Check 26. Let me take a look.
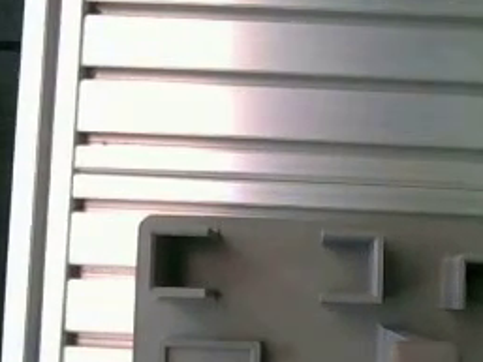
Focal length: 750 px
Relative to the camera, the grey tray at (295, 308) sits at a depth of 425 mm.
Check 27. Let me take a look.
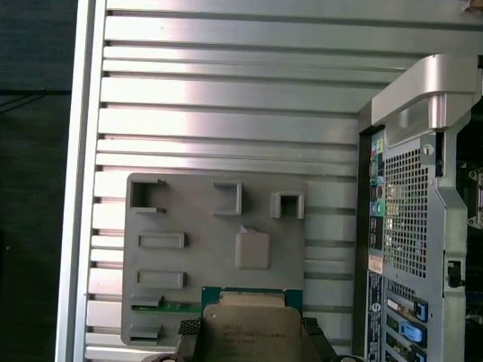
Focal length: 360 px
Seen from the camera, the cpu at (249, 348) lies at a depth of 150 mm.
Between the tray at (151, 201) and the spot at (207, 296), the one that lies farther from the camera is the tray at (151, 201).
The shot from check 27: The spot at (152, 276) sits 414 mm from the camera.
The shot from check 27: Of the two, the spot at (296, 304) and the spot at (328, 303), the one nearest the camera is the spot at (296, 304).
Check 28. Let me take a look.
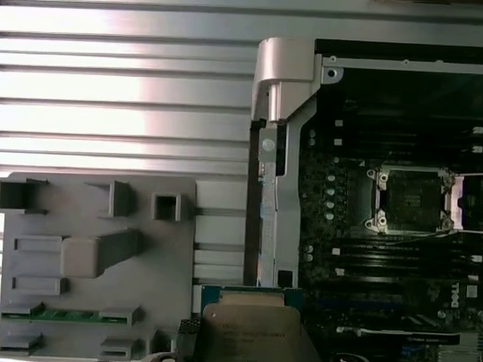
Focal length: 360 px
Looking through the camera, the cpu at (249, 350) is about 150 mm away.
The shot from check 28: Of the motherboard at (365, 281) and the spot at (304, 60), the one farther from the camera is the motherboard at (365, 281).
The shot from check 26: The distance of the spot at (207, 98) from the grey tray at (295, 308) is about 136 mm.
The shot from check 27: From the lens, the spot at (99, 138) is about 444 mm away.
